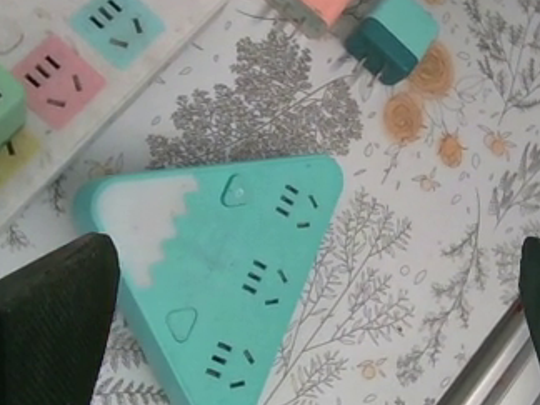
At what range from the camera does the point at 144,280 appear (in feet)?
0.96

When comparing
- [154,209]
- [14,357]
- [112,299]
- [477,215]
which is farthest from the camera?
[477,215]

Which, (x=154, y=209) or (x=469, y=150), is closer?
(x=154, y=209)

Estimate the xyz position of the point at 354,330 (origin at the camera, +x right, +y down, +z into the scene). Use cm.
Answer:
(4.8, 7.3, 37.3)

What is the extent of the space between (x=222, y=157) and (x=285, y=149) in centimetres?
3.8

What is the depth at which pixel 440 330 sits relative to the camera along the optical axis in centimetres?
39.2

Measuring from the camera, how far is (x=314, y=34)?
15.24 inches

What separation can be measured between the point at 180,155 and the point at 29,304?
0.809ft

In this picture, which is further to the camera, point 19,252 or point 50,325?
point 19,252

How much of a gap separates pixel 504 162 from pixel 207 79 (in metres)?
0.20

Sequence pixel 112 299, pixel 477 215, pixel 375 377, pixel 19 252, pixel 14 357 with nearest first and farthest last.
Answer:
1. pixel 14 357
2. pixel 112 299
3. pixel 19 252
4. pixel 375 377
5. pixel 477 215

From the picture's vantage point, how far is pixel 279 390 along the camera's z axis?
353 millimetres

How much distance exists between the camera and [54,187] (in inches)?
12.89

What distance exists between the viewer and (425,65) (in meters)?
0.41

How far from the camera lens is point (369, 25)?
0.38 meters

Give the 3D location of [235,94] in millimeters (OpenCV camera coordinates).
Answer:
(-19, -61, 366)

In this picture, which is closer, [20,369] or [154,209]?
[20,369]

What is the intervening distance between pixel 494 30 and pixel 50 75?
11.62 inches

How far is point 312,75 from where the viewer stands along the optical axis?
1.261 ft

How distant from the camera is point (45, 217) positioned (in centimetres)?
32.4

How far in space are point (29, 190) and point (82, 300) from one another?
17.9 cm

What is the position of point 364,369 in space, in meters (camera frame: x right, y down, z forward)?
(0.054, 0.094, 0.372)

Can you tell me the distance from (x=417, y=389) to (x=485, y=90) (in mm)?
199
